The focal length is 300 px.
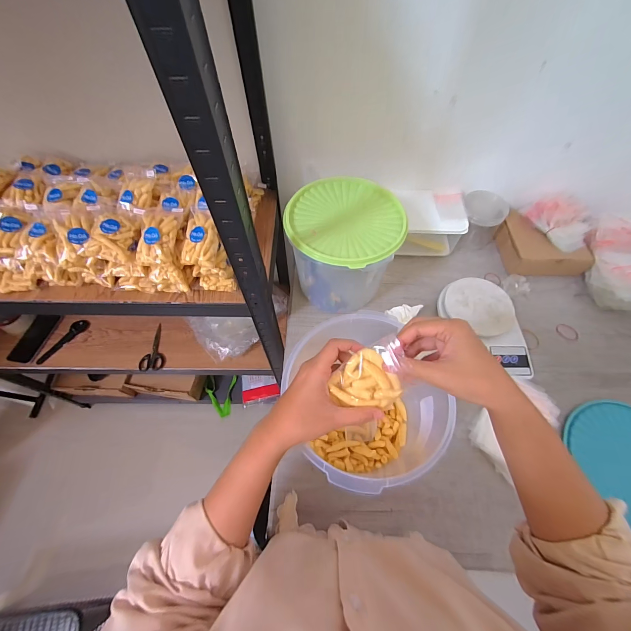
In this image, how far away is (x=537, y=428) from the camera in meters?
0.253

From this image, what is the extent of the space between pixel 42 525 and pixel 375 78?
1828 mm

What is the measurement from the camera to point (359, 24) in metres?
0.483

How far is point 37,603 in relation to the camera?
1.074 meters

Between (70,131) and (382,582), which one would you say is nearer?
(382,582)

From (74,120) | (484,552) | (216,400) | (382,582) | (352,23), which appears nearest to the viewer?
(382,582)

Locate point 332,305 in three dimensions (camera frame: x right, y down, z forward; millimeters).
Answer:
(37, -21, 642)

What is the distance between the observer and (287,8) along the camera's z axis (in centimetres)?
45.2

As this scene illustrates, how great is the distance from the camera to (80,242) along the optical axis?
1.637 feet

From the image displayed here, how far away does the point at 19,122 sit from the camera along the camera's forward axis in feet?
2.431

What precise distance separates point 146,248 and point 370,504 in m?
0.541

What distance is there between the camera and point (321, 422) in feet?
0.965

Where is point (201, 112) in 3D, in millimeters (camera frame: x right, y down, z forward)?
(-100, -178, 263)

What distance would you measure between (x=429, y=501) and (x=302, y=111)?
2.339 ft

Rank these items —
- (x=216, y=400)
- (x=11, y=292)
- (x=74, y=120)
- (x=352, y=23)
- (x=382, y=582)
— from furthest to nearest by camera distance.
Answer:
(x=216, y=400) > (x=74, y=120) > (x=11, y=292) > (x=352, y=23) > (x=382, y=582)

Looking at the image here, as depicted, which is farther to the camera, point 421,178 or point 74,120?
point 74,120

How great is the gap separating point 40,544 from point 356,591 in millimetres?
1565

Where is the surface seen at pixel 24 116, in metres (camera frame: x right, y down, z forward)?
(-0.722, -0.494, 0.744)

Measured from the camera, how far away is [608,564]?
23.5cm

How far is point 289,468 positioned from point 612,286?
2.386 ft

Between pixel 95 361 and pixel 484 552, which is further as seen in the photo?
pixel 95 361

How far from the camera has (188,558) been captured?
261mm

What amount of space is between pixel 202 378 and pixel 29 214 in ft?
2.621
